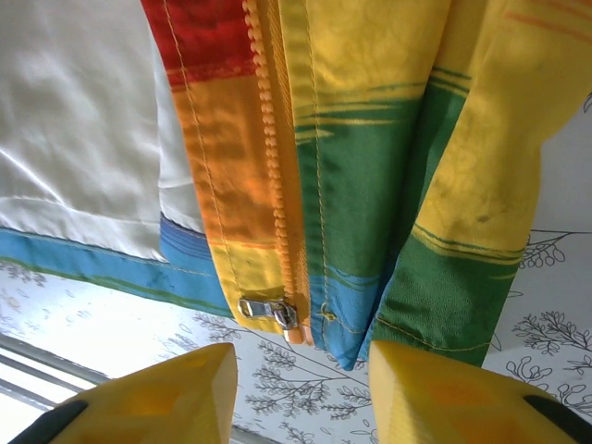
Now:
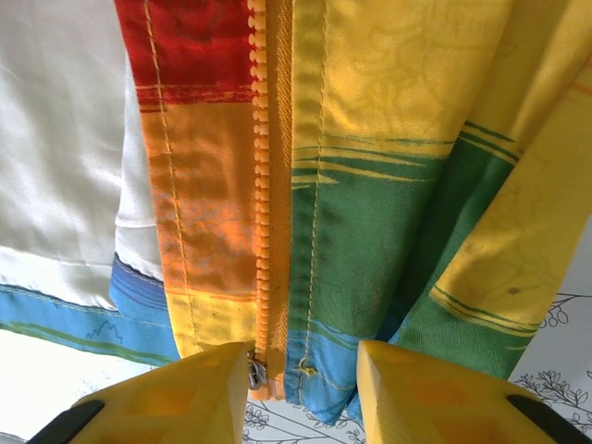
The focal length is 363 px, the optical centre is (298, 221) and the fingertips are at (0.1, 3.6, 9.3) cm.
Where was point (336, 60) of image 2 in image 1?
[317, 27]
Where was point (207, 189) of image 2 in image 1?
[229, 151]
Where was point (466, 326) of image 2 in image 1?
[447, 260]
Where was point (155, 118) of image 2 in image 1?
[183, 96]
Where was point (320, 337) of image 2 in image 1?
[335, 282]
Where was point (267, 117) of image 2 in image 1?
[269, 84]
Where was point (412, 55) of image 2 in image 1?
[377, 12]
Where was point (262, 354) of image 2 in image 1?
[291, 298]
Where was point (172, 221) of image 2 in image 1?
[205, 181]
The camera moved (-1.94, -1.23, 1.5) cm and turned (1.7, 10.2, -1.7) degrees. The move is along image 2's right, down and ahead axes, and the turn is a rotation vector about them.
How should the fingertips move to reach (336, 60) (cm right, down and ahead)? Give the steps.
In image 1: (317, 27)
Lens distortion: small
With the camera's turn undone = (317, 27) rotated by (-1.7, -10.2, 1.7) degrees = (258, 39)
Disparity in x = 258 - 336 = -78 px
Pixels from centre = 258 - 298 = -40 px
Depth = (focal length · move right - pixels from centre · move ahead) / disparity = (363 · (-1.94) - (-40) · 1.5) / (-78) = (-704.22 - (-60)) / (-78) = -644.22 / (-78) = 8.3 cm
Right of the camera = (x - centre x) · depth / focal length = (336 - 298) · 8.3 / 363 = 0.9 cm
Down from the camera = (y - centre y) · depth / focal length = (60 - 221) · 8.3 / 363 = -3.7 cm
Offset = (right, down, depth) - fingertips = (0.9, -3.7, 8.3) - (0.1, 3.6, 9.3) = (0.8, -7.3, -1.0) cm
Between the fingers? no
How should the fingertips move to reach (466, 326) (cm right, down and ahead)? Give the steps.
In image 1: (447, 260)
Lens distortion: small
With the camera's turn undone = (447, 260) rotated by (-1.7, -10.2, 1.7) degrees = (375, 272)
Disparity in x = 375 - 466 = -91 px
Pixels from centre = 375 - 298 = 77 px
Depth = (focal length · move right - pixels from centre · move ahead) / disparity = (363 · (-1.94) - 77 · 1.5) / (-91) = (-704.22 - 115.5) / (-91) = -819.72 / (-91) = 9.0 cm
Right of the camera = (x - centre x) · depth / focal length = (466 - 298) · 9.0 / 363 = 4.2 cm
Down from the camera = (y - centre y) · depth / focal length = (326 - 221) · 9.0 / 363 = 2.6 cm
Offset = (right, down, depth) - fingertips = (4.2, 2.6, 9.0) - (0.1, 3.6, 9.3) = (4.1, -1.0, -0.3) cm
Between the fingers? maybe
